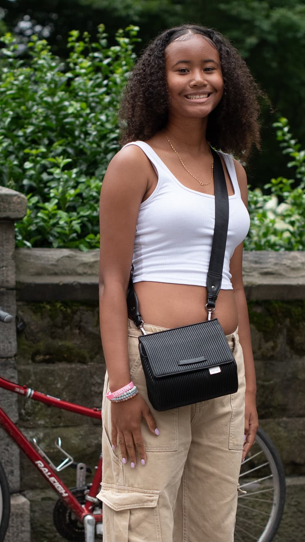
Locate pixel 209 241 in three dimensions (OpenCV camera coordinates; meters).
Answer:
(0.17, -0.09, 3.16)

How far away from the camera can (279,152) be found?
985 inches

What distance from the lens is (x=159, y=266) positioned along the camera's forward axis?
312 centimetres

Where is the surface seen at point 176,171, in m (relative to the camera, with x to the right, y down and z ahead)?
(0.07, -0.29, 3.20)

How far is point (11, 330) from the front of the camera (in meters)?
4.82

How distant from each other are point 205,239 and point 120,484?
2.42 feet

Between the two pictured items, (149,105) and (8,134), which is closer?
(149,105)

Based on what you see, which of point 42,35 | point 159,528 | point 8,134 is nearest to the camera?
point 159,528

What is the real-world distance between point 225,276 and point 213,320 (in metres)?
0.21

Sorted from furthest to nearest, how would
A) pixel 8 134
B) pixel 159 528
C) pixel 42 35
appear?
pixel 42 35 → pixel 8 134 → pixel 159 528

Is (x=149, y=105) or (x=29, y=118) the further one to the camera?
(x=29, y=118)

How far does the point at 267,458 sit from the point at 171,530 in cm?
201

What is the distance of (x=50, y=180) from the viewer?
5.76 meters

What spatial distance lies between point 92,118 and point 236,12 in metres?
19.0

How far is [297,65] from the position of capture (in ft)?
81.9

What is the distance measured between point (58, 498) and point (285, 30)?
2110 centimetres

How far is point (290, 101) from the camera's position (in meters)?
25.5

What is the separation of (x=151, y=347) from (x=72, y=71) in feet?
12.2

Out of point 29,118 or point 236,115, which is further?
point 29,118

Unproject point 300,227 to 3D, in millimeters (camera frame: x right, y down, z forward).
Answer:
(880, -260, 6510)

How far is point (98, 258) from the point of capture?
5180mm

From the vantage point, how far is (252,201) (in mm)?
6587

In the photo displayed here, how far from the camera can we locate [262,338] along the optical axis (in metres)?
5.38
